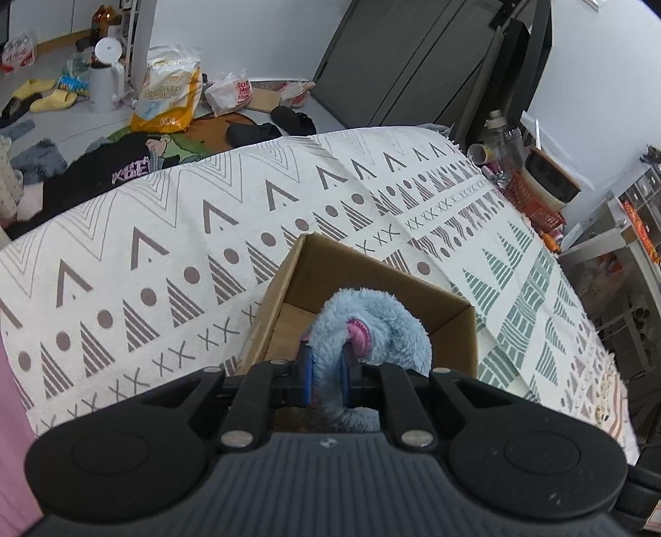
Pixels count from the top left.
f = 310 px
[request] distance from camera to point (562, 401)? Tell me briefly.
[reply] Maybe 35.6 cm.
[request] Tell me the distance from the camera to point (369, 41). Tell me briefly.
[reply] 113.2 cm, roughly.
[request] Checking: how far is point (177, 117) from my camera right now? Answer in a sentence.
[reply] It's about 91.1 cm away.
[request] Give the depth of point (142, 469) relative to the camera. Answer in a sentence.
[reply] I'd estimate 4.4 cm.
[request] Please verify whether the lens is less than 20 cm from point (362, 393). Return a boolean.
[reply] true
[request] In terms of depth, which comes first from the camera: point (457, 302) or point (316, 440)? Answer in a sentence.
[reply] Point (316, 440) is in front.
